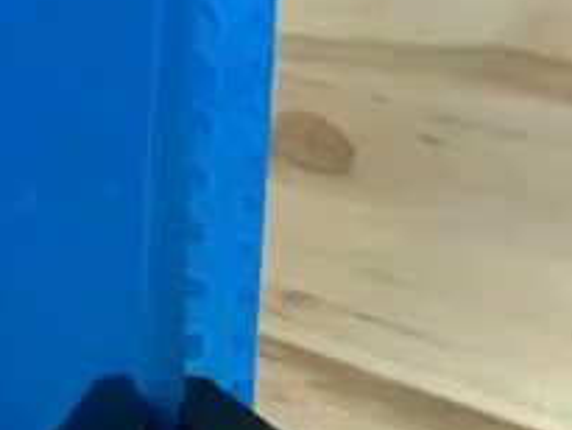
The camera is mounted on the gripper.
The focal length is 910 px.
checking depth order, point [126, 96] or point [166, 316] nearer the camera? point [166, 316]
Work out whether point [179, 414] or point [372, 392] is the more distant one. point [372, 392]
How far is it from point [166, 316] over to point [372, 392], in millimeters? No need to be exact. about 194 millimeters
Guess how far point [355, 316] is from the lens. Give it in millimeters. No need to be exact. about 277 millimeters
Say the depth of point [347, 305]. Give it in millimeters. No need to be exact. about 277 millimeters
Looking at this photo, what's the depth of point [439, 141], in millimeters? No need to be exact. about 249 millimeters
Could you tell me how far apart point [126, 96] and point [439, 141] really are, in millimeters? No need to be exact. about 102 millimeters
